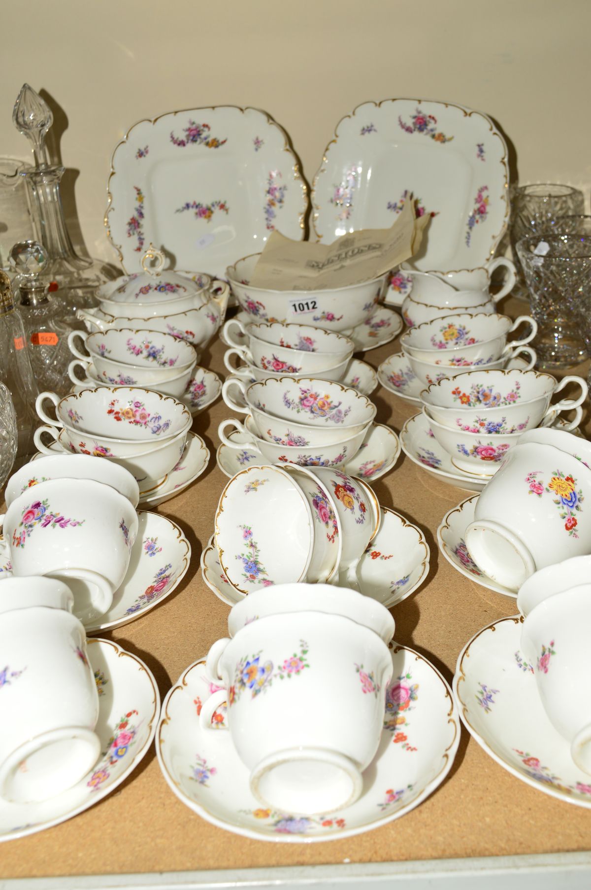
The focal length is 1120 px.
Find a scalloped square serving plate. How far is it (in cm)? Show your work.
Position in the image: (203, 189)
Edge pixels: (107, 208), (297, 169)
Span in the image = √((297 − 107)² + (208 − 169)²) = 194 px
Physical span ≈ 19.1 cm
Depth = focal length × physical span ÷ span in the image = 1120 × 19.1 ÷ 194 = 110.3 cm
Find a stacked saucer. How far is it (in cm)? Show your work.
Position in the image: (306, 720)
Edge pixels: (156, 741), (449, 701)
Span in the image = √((449 − 156)² + (741 − 701)²) = 296 px
Physical span ≈ 14.4 cm
Depth = focal length × physical span ÷ span in the image = 1120 × 14.4 ÷ 296 = 54.5 cm
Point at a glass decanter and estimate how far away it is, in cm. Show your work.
Position in the image: (51, 214)
Edge pixels: (23, 86), (82, 326)
Span in the image = √((82 − 23)² + (326 − 86)²) = 247 px
Physical span ≈ 22.9 cm
Depth = focal length × physical span ÷ span in the image = 1120 × 22.9 ÷ 247 = 103.8 cm
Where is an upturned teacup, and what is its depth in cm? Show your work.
Position in the image: (303, 707)
Edge pixels: (290, 614), (315, 812)
Span in the image = √((315 − 290)² + (812 − 614)²) = 200 px
Physical span ≈ 9.5 cm
Depth = focal length × physical span ÷ span in the image = 1120 × 9.5 ÷ 200 = 53.2 cm
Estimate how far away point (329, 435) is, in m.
0.75
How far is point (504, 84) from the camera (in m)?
1.10
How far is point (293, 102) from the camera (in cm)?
111.0
